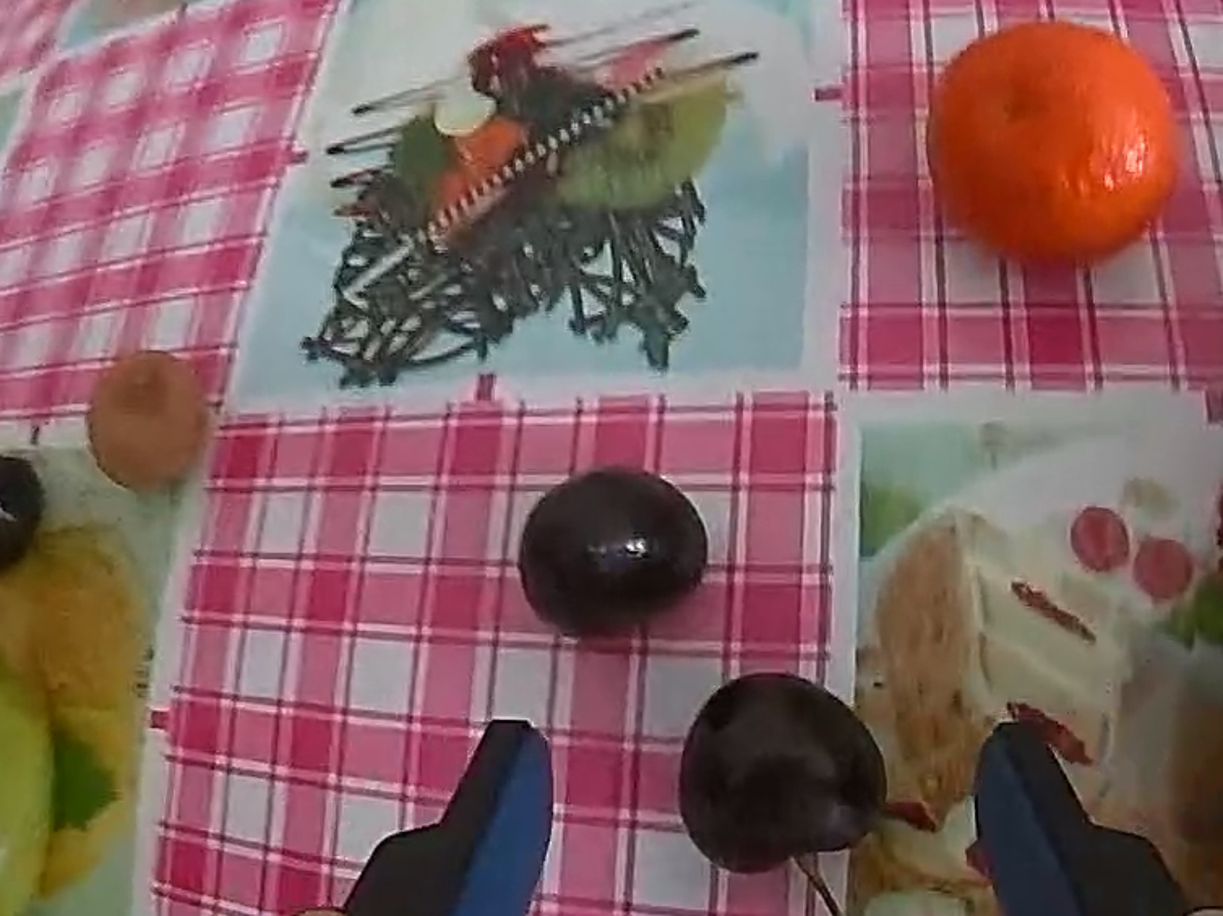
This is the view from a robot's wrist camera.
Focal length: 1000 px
Q: How wide does the hand have to open to take the dark plum at <610, 550>, in centimetres? Return JSON.
A: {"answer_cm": 2.7}
Q: camera to the dark plum at <610, 550> distance pls
Use centimetres. Return JSON.
A: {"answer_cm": 13.5}
